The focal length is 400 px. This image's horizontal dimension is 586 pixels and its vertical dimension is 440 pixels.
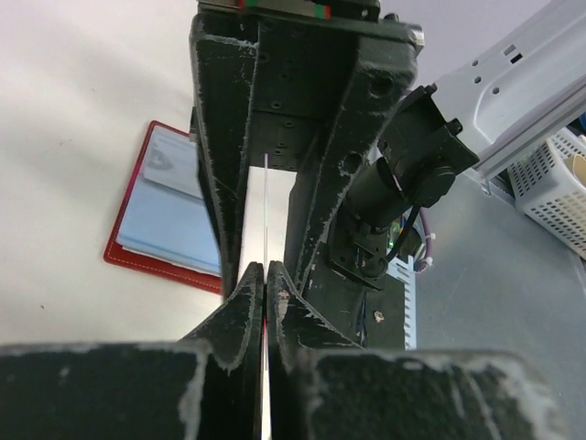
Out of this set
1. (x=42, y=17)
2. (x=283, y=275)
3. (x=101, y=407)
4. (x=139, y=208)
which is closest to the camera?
(x=101, y=407)

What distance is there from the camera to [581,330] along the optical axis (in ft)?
1.967

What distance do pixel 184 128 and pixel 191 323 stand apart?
0.202 metres

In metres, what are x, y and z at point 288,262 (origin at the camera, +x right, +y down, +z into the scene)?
(-0.002, 0.020, 0.183)

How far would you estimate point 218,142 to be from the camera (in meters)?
0.147

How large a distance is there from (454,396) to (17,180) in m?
0.322

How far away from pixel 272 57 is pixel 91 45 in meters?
0.337

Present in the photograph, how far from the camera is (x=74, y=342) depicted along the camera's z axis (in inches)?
9.27

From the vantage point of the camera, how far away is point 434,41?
0.615 meters

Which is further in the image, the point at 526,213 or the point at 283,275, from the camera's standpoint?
the point at 526,213

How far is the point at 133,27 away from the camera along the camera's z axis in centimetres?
43.9

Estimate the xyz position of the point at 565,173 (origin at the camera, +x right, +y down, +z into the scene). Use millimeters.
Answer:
(427, -73, 642)

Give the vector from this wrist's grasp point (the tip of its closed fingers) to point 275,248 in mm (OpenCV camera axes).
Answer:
(-7, 8, 218)

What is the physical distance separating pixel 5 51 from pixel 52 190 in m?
0.150

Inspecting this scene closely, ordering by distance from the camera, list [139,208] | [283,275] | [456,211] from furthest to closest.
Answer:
1. [456,211]
2. [139,208]
3. [283,275]

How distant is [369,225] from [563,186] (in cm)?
41.2

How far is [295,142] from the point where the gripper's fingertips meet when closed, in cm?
6.4

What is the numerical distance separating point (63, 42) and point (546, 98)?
43.3 centimetres

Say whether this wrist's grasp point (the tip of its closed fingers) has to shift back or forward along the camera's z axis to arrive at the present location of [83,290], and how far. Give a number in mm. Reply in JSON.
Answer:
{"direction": "forward", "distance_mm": 106}

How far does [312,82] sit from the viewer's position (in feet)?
0.490

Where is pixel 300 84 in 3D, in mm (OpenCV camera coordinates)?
(3, -51, 151)

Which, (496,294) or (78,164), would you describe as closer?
(78,164)

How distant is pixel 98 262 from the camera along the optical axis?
0.271 meters

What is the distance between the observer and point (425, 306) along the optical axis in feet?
1.431

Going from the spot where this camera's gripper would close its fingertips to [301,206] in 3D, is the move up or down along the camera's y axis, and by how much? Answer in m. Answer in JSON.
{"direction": "up", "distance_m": 0.025}

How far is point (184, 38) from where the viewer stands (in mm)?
482

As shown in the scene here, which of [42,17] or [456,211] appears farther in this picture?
[456,211]
